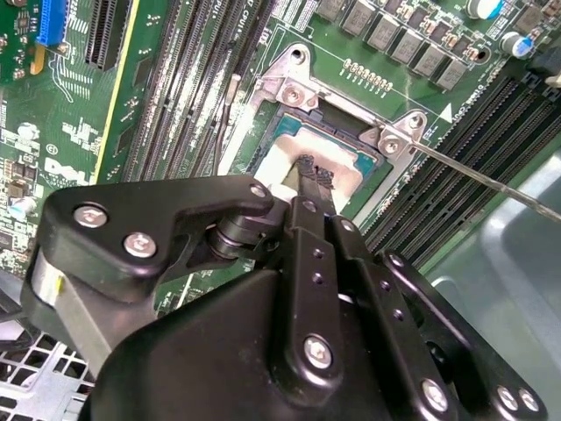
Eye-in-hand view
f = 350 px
Question: What depth would a depth sensor at the camera report for the spot at (142, 251)?
Answer: 6.9cm

Question: Would the spot at (549, 298) be farther from the viewpoint than the spot at (482, 240)?
Answer: no

Question: Tell me: the spot at (185, 345) or the spot at (506, 62), which is nearer the camera?
Answer: the spot at (185, 345)

Question: I want to know how far the spot at (185, 345) is from the spot at (433, 214).
Answer: 14.5cm

Question: When you look at this picture and think about how far things are from the camera, which would you say is nearer, the spot at (401, 272) or the spot at (433, 214)?
Answer: the spot at (401, 272)

